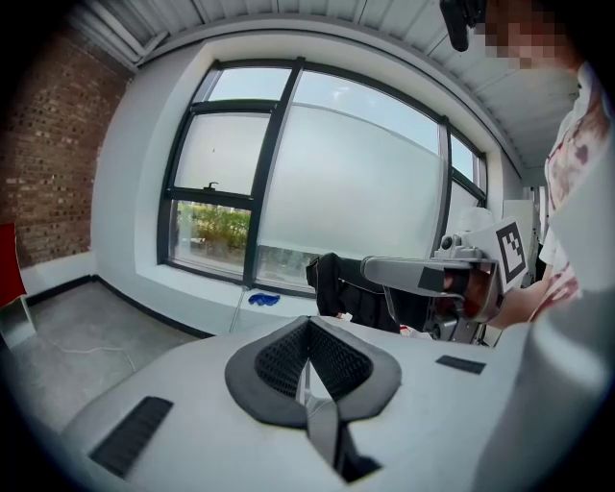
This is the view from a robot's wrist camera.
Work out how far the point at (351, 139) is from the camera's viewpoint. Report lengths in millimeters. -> ~1055 millimeters.
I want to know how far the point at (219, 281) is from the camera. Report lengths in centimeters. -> ~107.9 centimeters.
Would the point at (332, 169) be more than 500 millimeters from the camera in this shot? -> Yes.
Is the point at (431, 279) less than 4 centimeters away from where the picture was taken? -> No.
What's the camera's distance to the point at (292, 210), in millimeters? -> ~1115 millimeters.
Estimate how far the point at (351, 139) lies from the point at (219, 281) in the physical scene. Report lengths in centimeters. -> ~164.3 centimeters.
